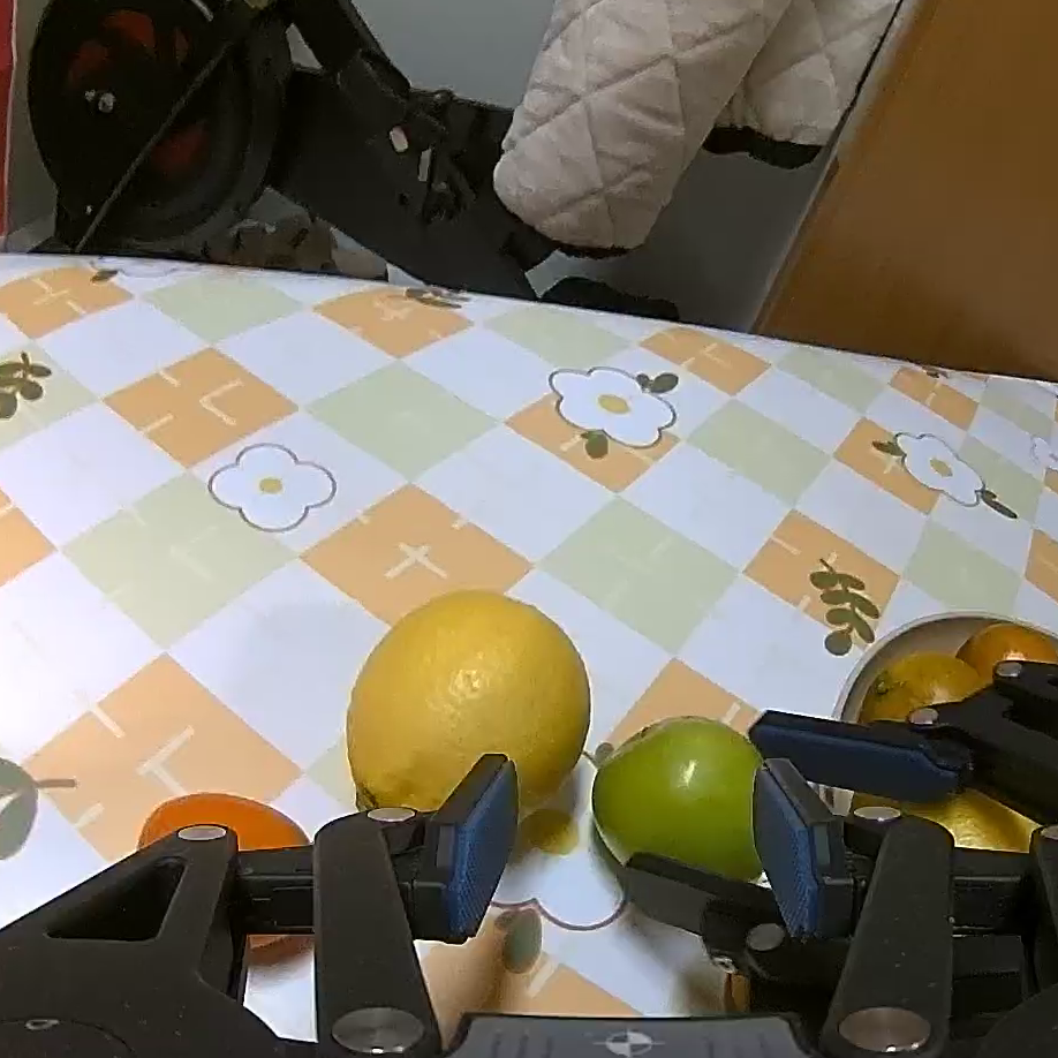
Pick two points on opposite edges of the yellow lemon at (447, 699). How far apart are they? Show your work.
Real size: about 5.6 cm
Edges: (350, 695), (590, 705)
Size in the image = sqrt((590 - 350)^2 + (705 - 695)^2) = 240 px
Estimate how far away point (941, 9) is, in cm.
46.7
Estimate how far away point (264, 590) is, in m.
0.242
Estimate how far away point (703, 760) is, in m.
0.197
